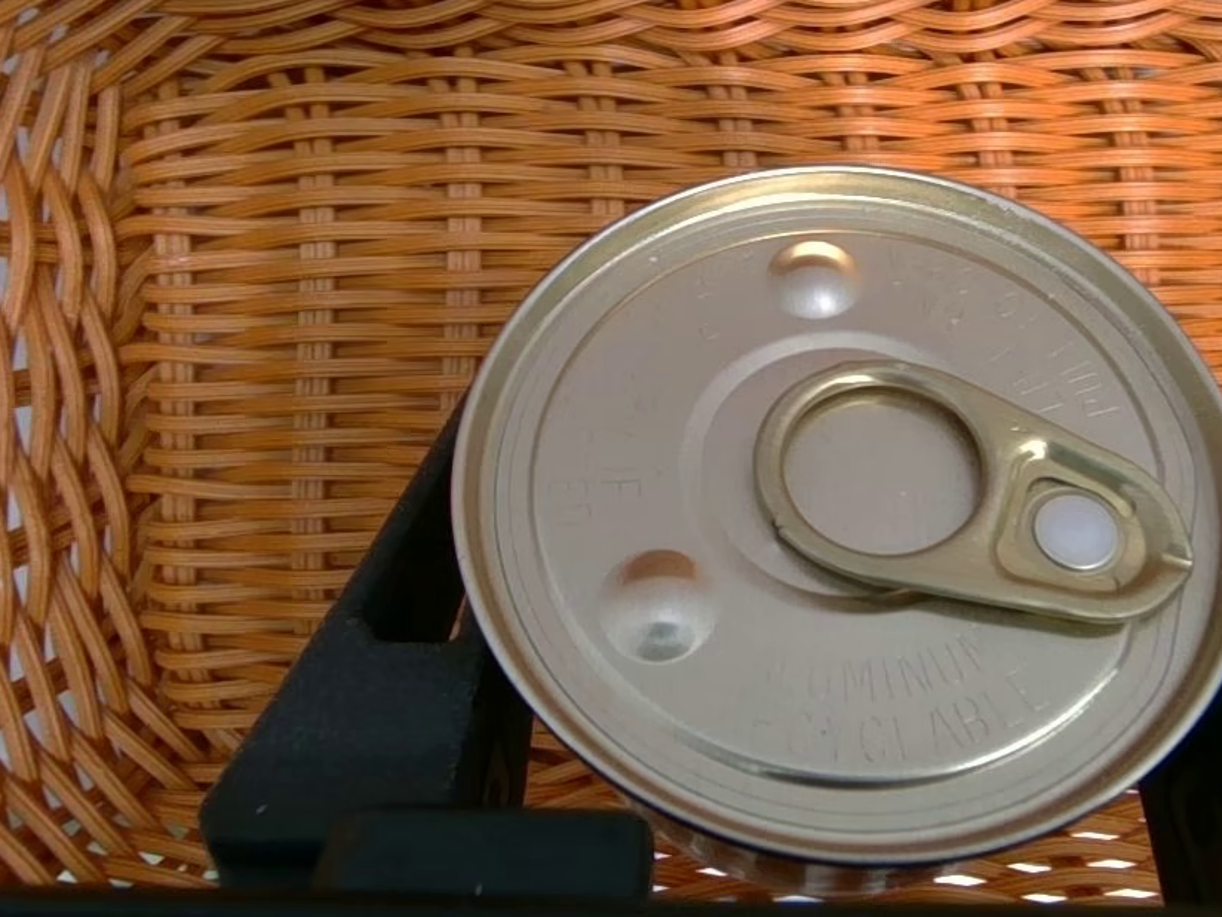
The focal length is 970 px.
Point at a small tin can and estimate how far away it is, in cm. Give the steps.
Pixel: (854, 481)
Edges: (583, 245), (1125, 787)
Apparent size = √((1125 − 583)² + (787 − 245)²) = 767 px
True size ≈ 6.5 cm
Depth = focal length × true size / apparent size = 970 × 6.5 / 767 = 8.2 cm
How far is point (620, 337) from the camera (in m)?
0.089
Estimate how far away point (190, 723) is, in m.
0.165
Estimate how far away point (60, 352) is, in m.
0.155
